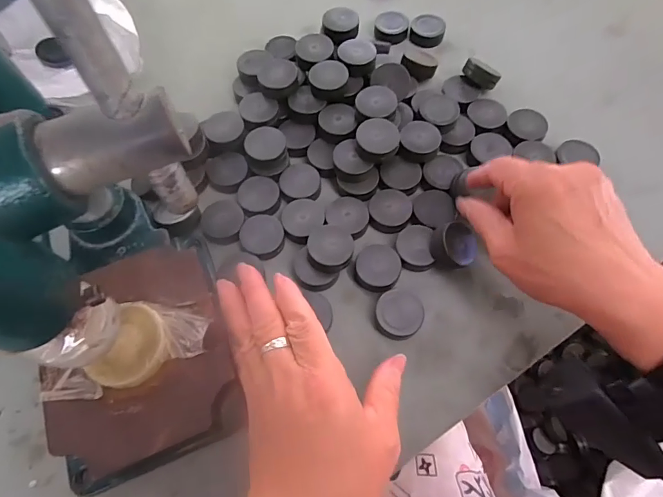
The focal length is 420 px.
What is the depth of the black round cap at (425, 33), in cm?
41.3
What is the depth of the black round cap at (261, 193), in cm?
33.4
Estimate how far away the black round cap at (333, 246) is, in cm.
30.6
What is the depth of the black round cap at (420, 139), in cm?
34.2
